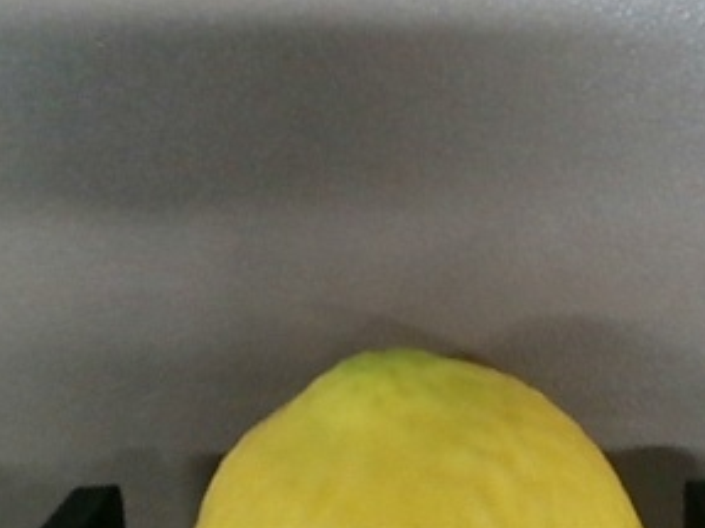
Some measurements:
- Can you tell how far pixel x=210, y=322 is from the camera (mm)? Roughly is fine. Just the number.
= 162
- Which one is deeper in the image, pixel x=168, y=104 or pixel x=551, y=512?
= pixel x=168, y=104
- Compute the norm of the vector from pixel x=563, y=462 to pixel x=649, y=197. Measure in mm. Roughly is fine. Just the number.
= 47
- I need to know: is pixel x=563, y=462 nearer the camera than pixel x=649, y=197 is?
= Yes.
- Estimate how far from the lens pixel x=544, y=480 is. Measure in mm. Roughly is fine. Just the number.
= 120
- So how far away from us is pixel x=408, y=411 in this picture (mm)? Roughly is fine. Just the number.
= 124
